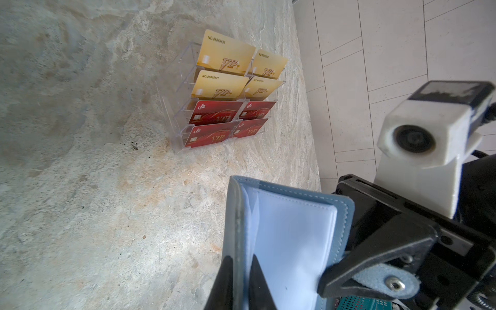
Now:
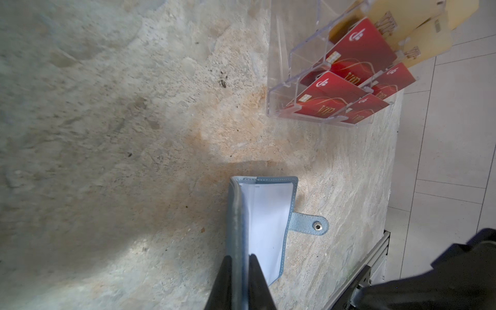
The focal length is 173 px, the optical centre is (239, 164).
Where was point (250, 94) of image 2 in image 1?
[157, 147]
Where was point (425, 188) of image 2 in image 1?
[340, 158]
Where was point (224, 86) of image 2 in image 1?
[136, 149]
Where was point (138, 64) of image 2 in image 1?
[76, 158]
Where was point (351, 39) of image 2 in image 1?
[200, 108]
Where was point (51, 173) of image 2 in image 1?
[41, 229]
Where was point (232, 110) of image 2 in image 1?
[146, 160]
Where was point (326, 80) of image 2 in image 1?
[198, 129]
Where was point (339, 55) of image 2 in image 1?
[200, 115]
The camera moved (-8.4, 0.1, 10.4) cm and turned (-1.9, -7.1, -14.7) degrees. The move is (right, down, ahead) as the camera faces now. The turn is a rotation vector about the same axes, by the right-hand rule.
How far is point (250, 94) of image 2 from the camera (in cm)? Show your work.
In image 1: (157, 147)
Lens distortion: small
With the camera's turn undone = (157, 147) rotated by (1.9, 7.1, 14.7) degrees = (189, 125)
Shift in x = 189 - 250 = -61 px
Pixels from centre = 189 - 239 = -50 px
Depth = (focal length · move right - pixels from centre · move ahead) / shift = (173 · (-8.4) - (-50) · 10.4) / (-61) = (-1453.2 - (-520)) / (-61) = -933.2 / (-61) = 15.3 cm
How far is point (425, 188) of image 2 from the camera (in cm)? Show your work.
In image 1: (340, 158)
Lens distortion: small
With the camera's turn undone = (340, 158) rotated by (1.9, 7.1, 14.7) degrees = (370, 182)
Shift in x = 370 - 425 = -55 px
Pixels from centre = 370 - 239 = 131 px
Depth = (focal length · move right - pixels from centre · move ahead) / shift = (173 · (-8.4) - 131 · 10.4) / (-55) = (-1453.2 - 1362.4) / (-55) = -2815.6 / (-55) = 51.2 cm
